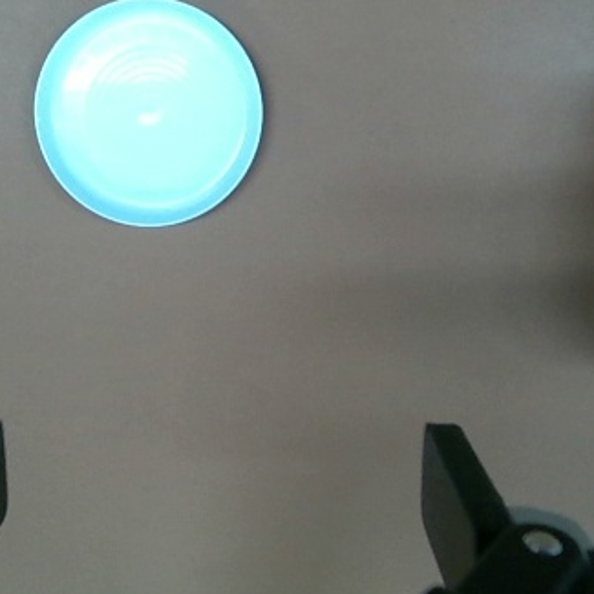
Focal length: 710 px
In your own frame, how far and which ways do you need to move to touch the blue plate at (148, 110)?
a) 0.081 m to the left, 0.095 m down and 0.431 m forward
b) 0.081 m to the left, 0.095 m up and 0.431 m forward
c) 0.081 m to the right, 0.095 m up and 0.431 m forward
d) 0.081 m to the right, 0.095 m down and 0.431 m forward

b

